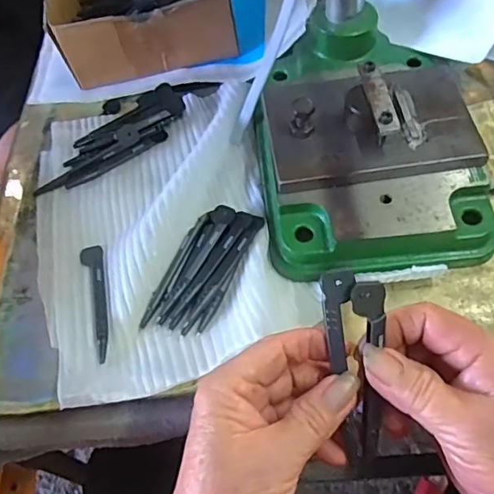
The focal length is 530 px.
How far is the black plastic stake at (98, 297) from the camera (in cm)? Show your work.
Edge pixels: (91, 246), (101, 364)
Real span ≈ 8.4 cm
Apparent span = √((101 - 91)² + (364 - 246)²) = 118 px
Depth = focal length · real span / apparent span = 530 · 8.4 / 118 = 37.7 cm
